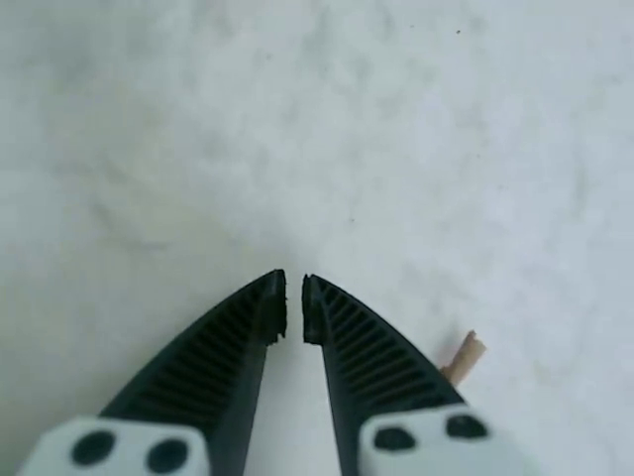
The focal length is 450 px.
| the surface at (177, 213) depth from viewpoint | 145 mm |
| the surface at (20, 351) range from camera | 140 mm |
| depth reading for the surface at (6, 330) | 141 mm |
| camera range to the surface at (409, 304) | 144 mm |
| depth reading for the surface at (440, 275) | 145 mm |
| the surface at (461, 315) camera distance | 144 mm |
